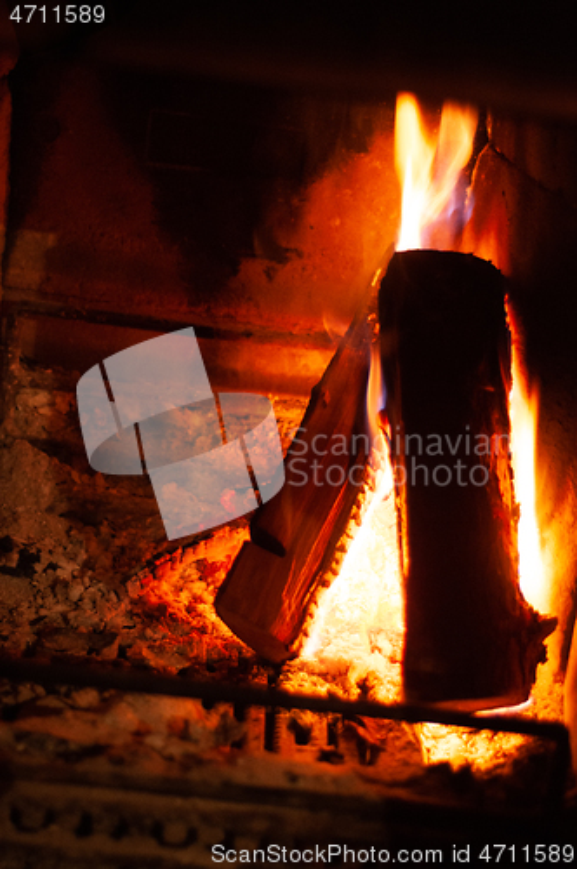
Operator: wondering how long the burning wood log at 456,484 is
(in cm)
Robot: 27.2 cm
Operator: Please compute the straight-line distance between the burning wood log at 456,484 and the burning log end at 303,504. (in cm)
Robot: 10.6 cm
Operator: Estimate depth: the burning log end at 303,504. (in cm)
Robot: 42.8 cm
